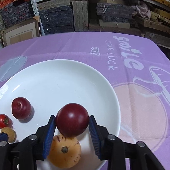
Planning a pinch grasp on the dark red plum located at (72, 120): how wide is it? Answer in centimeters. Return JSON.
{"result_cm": 4.0}
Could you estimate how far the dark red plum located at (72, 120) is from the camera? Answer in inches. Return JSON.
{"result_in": 4.2}
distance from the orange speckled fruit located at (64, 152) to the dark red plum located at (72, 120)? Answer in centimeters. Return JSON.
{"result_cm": 4.2}
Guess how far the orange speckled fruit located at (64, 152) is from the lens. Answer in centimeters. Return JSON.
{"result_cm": 10.5}
